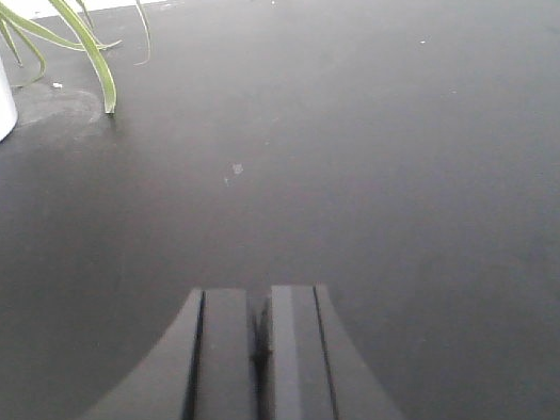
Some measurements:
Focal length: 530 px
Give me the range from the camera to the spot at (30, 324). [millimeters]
Somewhere near 294 mm.

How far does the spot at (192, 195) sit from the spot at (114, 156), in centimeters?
approx 9.8 cm

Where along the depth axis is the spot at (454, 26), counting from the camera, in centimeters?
56.8 cm.

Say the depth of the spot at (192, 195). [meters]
0.375 m or so.

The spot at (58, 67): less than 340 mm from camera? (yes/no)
No

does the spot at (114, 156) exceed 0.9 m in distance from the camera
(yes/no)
No

